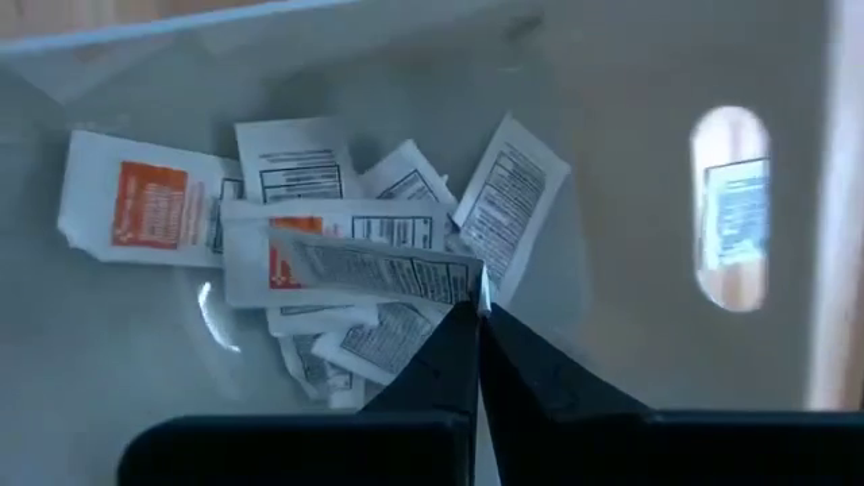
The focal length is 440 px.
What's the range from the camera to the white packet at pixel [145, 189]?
About 11.2 cm
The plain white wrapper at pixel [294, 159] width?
About 3.0 cm
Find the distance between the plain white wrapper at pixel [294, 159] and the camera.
About 12.6 cm
